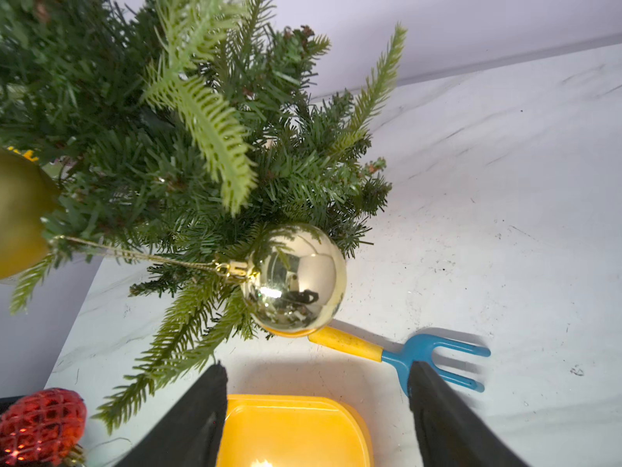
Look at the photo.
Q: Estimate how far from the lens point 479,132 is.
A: 0.387 metres, roughly.
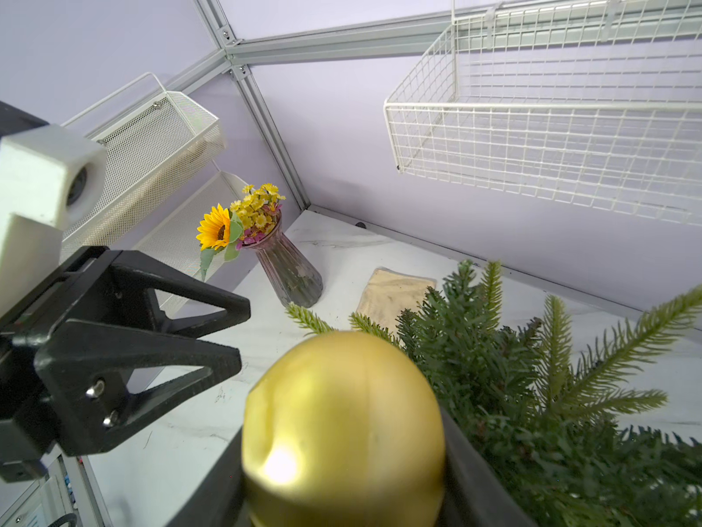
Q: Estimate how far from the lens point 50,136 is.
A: 0.106 metres, roughly.
